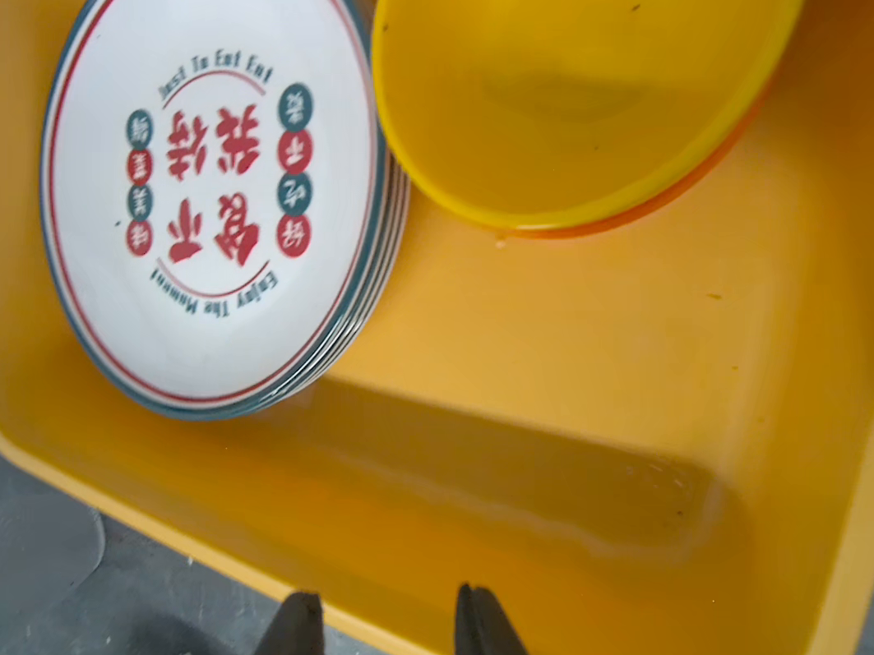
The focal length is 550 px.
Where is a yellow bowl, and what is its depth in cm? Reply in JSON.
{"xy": [598, 6], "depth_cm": 17.8}
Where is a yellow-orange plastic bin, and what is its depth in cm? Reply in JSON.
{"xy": [552, 408], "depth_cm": 21.5}
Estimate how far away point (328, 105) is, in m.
0.219
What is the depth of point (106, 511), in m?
0.229
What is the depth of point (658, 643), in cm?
16.5
